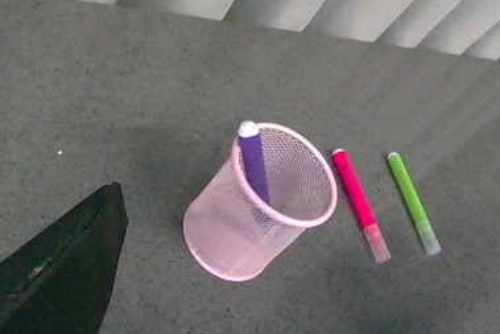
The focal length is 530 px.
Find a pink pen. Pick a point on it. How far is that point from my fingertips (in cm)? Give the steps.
Where the fingertips would meet: pixel (331, 207), depth: about 10.2 cm
Pink pen: pixel (356, 194), depth: about 55.6 cm
Forward = object depth - fingertip depth = 55.6 - 10.2 = 45.4 cm
Right of the fingertips: about 6.7 cm
Down from the fingertips: about 8.3 cm
Straight-line distance = sqrt(forward^2 + right^2 + down^2) = sqrt(45.4^2 + 6.7^2 + 8.3^2) = 46.6 cm
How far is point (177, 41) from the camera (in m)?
0.580
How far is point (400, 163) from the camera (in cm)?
63.9
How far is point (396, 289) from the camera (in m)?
0.504
